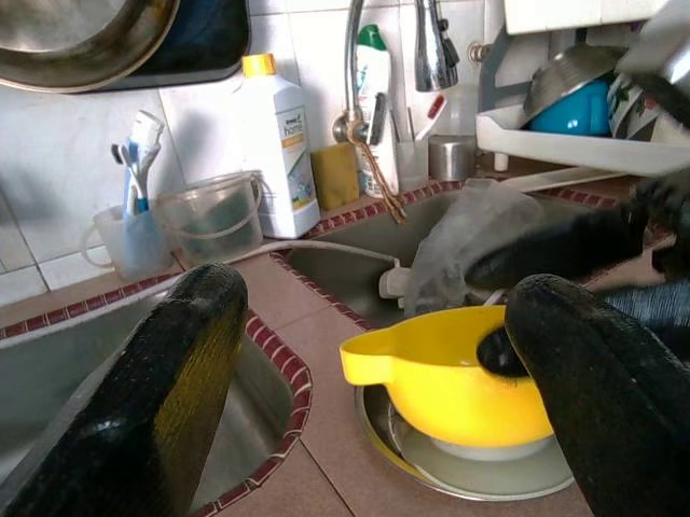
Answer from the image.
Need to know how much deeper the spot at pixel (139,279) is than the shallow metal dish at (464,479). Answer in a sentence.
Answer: I'd say 0.296 m.
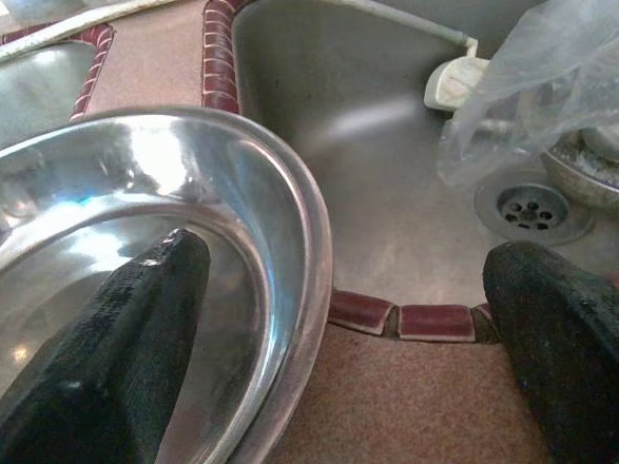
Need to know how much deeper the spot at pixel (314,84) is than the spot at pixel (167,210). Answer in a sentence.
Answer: I'd say 0.217 m.
